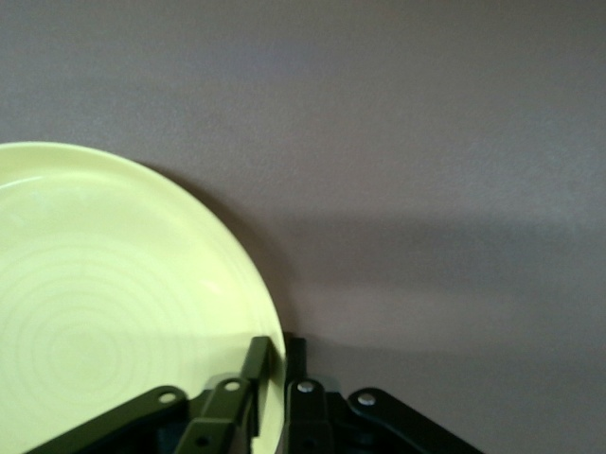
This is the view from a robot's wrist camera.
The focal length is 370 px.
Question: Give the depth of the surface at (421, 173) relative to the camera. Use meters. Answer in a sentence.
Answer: In camera coordinates, the surface at (421, 173) has a depth of 0.156m.

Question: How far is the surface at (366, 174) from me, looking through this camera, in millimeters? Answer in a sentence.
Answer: The surface at (366, 174) is at a depth of 156mm.

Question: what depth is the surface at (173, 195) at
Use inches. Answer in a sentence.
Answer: The surface at (173, 195) is at a depth of 5.7in.

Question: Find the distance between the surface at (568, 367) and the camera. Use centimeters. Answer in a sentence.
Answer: Along the camera's viewing axis, the surface at (568, 367) is 16.2cm out.

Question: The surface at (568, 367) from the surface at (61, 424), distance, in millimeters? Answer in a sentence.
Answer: Going straight from the surface at (568, 367) to the surface at (61, 424) covers 228mm.

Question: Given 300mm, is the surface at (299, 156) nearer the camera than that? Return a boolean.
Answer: true

